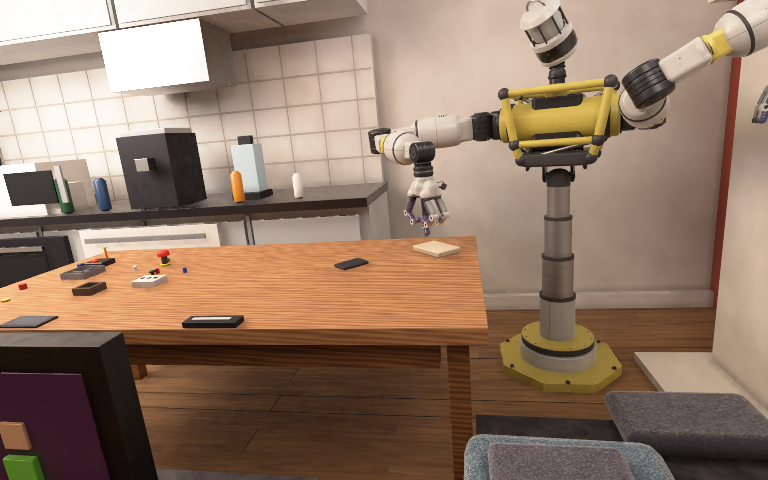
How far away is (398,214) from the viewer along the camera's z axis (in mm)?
3020

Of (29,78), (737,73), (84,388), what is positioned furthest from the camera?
(29,78)

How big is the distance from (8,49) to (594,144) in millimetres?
3444

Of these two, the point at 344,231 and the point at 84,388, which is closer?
the point at 84,388

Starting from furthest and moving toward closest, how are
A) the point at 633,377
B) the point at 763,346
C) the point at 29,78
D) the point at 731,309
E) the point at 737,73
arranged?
the point at 29,78, the point at 737,73, the point at 633,377, the point at 731,309, the point at 763,346

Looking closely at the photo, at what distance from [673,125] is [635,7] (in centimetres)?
71.6

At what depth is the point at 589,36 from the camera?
2.57 metres

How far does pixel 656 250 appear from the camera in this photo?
9.170ft

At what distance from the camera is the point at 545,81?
266.4 cm

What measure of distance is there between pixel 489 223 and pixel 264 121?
166.0 centimetres

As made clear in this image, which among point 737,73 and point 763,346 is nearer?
point 763,346

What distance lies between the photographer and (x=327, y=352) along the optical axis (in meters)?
1.25

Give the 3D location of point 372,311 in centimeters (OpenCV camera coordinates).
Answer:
(-3.3, 20.8, 127.0)

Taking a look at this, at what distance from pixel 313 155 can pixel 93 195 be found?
5.115 ft

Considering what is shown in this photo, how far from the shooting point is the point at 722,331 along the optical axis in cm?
201.3

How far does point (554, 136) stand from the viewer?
1.95 m

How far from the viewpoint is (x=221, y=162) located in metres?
3.06

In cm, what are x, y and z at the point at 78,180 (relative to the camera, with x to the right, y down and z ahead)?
(-203.4, -39.6, 290.7)

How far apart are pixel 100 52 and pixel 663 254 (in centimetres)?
406.6

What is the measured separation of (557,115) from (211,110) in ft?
7.34

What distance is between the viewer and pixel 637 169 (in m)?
2.70

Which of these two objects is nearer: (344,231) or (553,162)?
(553,162)

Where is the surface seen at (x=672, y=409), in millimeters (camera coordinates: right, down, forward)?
(750, 441, 1136)
